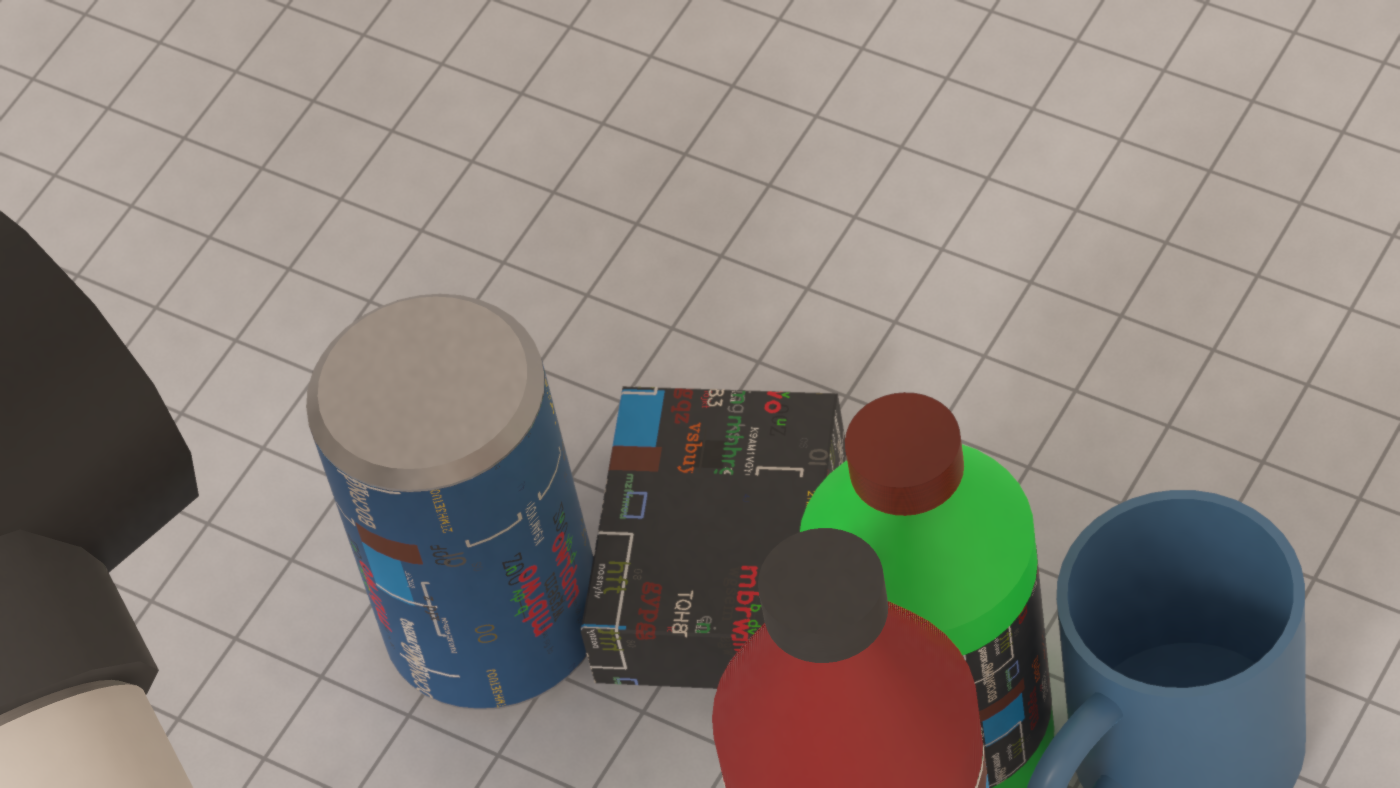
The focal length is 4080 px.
Input: Out of the spot at (x=827, y=617) and the spot at (x=1391, y=395), which one is the farther away?
Output: Probably the spot at (x=1391, y=395).
Input: Out of the spot at (x=336, y=178) and the spot at (x=1115, y=603), which one is the farther away?
Output: Probably the spot at (x=336, y=178).
Input: Estimate how far from the lens the box at (x=698, y=524) is.
Output: Somewhere near 46.6 in.
Input: Estimate depth: the spot at (x=926, y=244).
Output: It's 50.1 in away.
